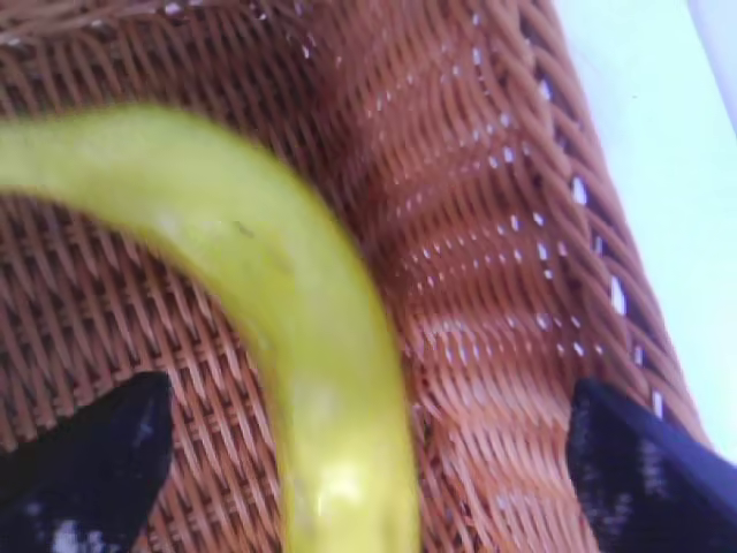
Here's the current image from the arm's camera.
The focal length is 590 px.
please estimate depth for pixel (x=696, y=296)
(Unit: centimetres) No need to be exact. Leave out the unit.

23

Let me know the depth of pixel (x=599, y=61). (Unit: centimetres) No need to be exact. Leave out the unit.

22

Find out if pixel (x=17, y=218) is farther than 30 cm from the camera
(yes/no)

No.

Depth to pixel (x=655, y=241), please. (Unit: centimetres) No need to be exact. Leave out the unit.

23

